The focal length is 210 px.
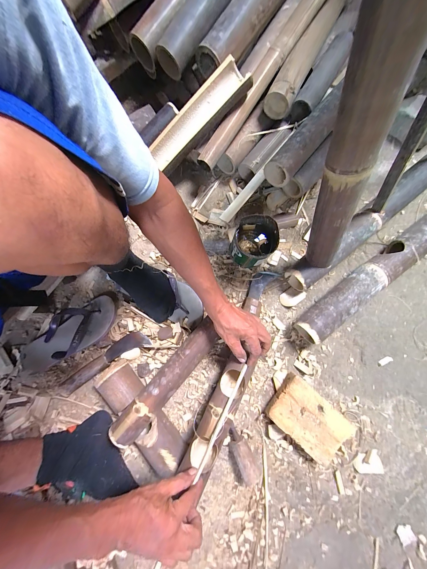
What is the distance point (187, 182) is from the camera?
24.76 inches

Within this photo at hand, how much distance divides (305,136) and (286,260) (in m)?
0.29

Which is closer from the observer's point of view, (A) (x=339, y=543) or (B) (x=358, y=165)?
(B) (x=358, y=165)

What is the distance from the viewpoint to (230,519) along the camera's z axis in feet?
1.52

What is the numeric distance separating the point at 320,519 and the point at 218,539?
0.747 ft

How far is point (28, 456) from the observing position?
39.2 centimetres

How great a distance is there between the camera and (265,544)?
44.9cm

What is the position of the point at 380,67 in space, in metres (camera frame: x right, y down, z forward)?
(0.162, -0.211, 0.202)

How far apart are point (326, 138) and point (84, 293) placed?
0.74 m

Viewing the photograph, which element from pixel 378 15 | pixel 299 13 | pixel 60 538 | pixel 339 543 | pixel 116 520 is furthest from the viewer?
pixel 299 13

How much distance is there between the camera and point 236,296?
55.4 centimetres

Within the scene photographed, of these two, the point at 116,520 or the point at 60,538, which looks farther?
the point at 116,520

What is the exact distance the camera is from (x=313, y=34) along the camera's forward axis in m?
0.57

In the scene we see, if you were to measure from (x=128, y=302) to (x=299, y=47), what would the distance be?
79.4cm

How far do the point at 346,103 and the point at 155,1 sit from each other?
1.882 ft

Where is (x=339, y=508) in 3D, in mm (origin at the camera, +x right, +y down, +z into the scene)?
(275, 490, 453)

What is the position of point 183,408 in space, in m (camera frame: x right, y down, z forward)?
(-0.074, 0.306, 0.512)

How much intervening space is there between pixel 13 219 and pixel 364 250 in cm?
68.1

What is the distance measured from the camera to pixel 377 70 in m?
0.20

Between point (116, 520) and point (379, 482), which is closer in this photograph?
point (116, 520)

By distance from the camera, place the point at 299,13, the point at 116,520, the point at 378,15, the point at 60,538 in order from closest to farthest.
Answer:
1. the point at 378,15
2. the point at 60,538
3. the point at 116,520
4. the point at 299,13

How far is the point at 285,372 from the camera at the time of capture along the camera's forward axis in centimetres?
51.5

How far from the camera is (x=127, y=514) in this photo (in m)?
0.30
